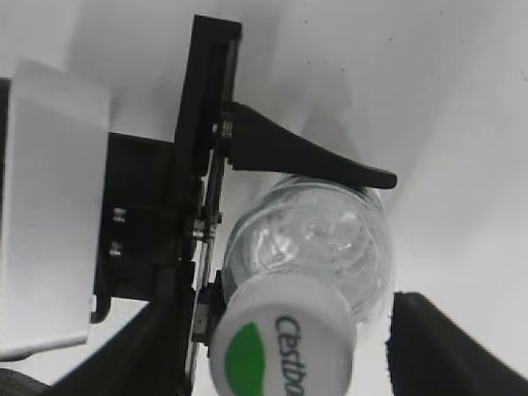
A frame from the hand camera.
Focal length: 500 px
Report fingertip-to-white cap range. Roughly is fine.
2 centimeters
